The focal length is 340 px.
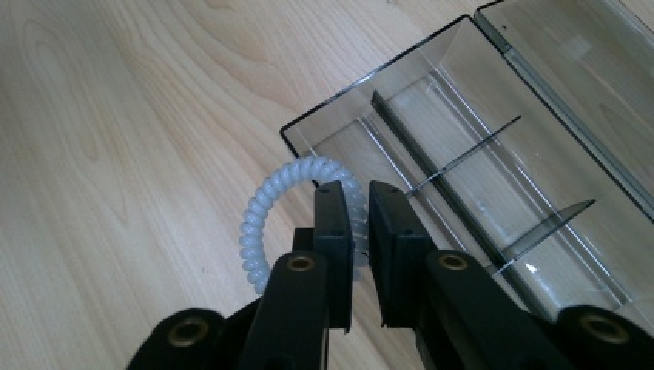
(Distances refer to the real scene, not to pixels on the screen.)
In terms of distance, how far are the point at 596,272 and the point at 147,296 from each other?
26.2cm

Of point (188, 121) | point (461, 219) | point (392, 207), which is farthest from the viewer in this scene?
point (188, 121)

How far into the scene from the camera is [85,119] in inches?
8.84

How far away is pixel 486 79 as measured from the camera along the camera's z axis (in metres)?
0.213

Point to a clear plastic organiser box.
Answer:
(495, 154)

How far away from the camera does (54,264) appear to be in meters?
0.203

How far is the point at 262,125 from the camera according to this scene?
0.220 m

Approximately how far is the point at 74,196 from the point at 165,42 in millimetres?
121

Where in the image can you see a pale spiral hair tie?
[256,224]

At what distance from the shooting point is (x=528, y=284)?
191 millimetres

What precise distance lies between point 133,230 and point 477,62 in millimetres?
236

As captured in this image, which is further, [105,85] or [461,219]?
[105,85]

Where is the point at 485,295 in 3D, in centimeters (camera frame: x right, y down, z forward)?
(2.8, 1.9, 5.8)

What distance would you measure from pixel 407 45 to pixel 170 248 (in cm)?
20.4

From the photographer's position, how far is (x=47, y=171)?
0.217 m

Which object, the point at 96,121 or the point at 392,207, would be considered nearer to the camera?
the point at 392,207

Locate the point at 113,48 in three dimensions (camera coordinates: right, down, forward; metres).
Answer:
(-0.151, -0.097, 0.236)

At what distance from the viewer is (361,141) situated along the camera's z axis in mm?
216

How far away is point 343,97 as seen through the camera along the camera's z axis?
0.588 ft
